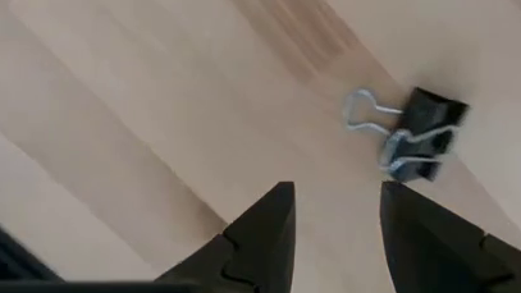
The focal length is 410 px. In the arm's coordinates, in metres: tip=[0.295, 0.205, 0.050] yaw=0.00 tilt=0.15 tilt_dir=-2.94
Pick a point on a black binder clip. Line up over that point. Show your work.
Black binder clip: pixel (432, 114)
Where the gripper would land: (344, 120)
Offset right in the picture ≈ 0.032 m
Offset up in the picture ≈ 0.007 m
Picture right, in the arm's axes = (cos(yaw), sin(yaw)) = (cos(0.00), sin(0.00)) = (1.000, 0.000)
Picture up, in the arm's axes = (-sin(yaw), cos(yaw)) = (0.000, 1.000)
Move = offset right × picture right + offset up × picture up = 0.032 × (1.000, 0.000) + 0.007 × (0.000, 1.000) = (0.032, 0.007) m
Goal = tip + move = (0.295, 0.205) + (0.032, 0.007) = (0.327, 0.212) m
Length of the move = √(0.032² + 0.007²) = 0.033 m
Lined up already (within 0.02 m)? 0.033 ≥ 0.02, so no
